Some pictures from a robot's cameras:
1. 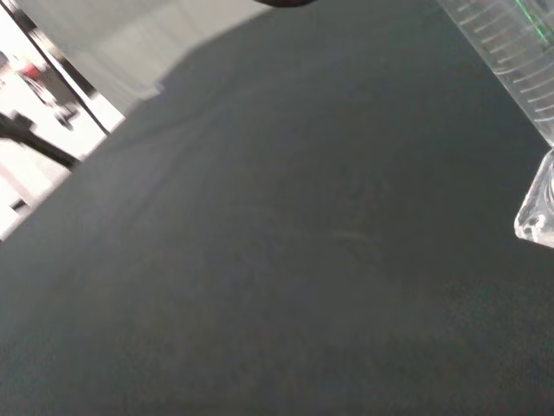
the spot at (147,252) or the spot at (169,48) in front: spot at (147,252)
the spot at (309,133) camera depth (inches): 15
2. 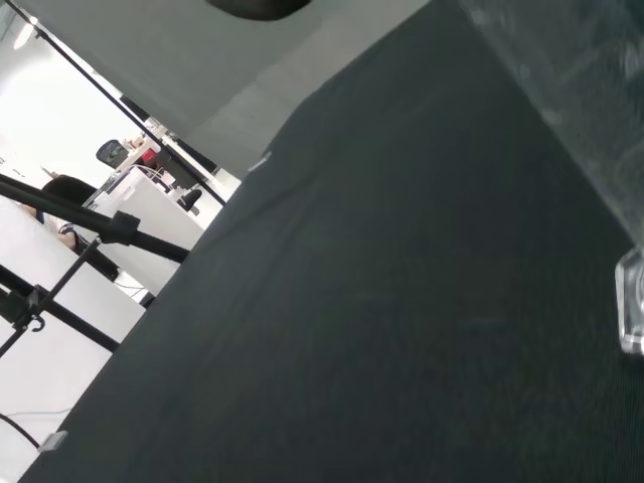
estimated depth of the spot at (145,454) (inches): 15
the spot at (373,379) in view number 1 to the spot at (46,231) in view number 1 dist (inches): 17
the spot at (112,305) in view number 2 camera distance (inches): 113
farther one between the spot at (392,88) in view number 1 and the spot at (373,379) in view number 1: spot at (392,88) in view number 1
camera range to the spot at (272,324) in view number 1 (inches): 10
